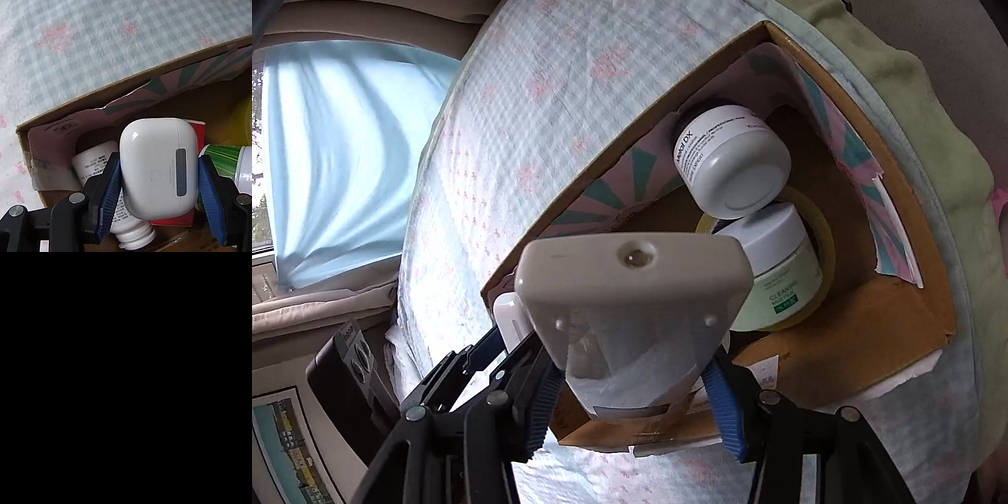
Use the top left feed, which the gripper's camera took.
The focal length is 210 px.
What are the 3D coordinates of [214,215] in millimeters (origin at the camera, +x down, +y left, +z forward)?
(36, -33, 71)

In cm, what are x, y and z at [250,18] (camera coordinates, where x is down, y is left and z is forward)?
(-15.9, -18.0, 24.1)

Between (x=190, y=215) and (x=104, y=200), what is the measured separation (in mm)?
126

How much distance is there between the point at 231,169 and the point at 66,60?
215mm

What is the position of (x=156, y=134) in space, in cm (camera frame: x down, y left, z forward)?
(0.4, -1.5, 10.4)

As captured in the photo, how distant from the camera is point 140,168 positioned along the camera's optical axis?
0.329 ft

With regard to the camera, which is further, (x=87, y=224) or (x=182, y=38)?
(x=182, y=38)

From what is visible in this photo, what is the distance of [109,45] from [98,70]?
34 millimetres

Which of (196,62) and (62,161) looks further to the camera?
(62,161)

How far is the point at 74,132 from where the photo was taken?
0.637ft

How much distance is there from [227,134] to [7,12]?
35.9 cm

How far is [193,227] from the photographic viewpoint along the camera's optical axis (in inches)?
8.11

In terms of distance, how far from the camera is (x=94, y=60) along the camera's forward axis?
23.8 centimetres

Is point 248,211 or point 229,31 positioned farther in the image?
point 229,31

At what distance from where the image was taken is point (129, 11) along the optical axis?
246mm

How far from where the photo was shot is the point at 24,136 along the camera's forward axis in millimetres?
137

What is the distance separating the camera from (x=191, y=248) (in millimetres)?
175

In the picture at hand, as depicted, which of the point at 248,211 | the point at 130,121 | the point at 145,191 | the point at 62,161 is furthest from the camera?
the point at 130,121

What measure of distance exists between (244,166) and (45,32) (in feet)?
0.90

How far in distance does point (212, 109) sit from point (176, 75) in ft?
0.29

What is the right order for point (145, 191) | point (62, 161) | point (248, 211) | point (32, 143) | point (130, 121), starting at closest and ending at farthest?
point (248, 211) → point (145, 191) → point (32, 143) → point (62, 161) → point (130, 121)

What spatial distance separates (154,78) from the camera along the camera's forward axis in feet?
0.48

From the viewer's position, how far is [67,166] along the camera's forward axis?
184 mm
